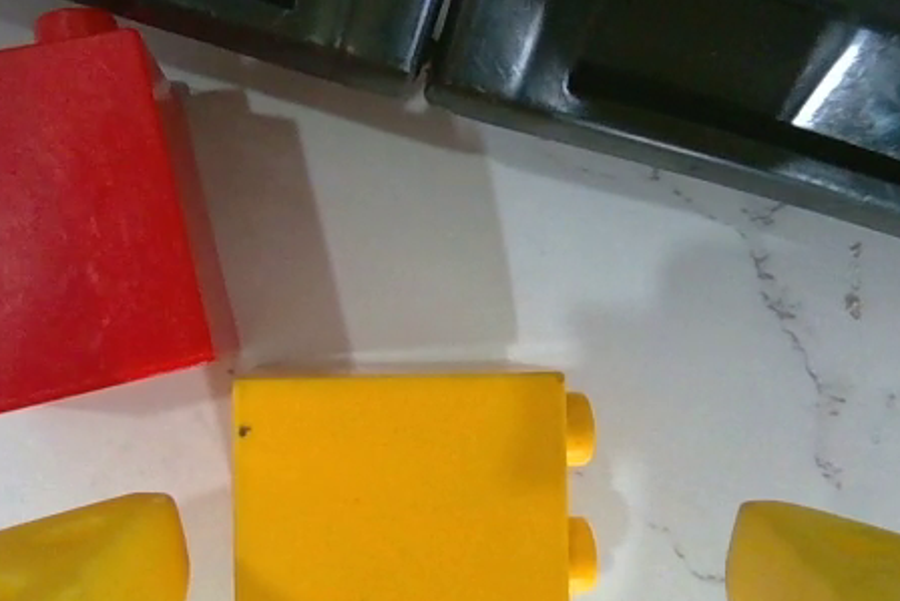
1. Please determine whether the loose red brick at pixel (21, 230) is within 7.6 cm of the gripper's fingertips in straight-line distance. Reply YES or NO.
YES
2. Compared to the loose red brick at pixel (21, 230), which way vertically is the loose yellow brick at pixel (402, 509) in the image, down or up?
down
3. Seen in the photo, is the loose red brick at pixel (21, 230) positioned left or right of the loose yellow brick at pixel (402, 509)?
left
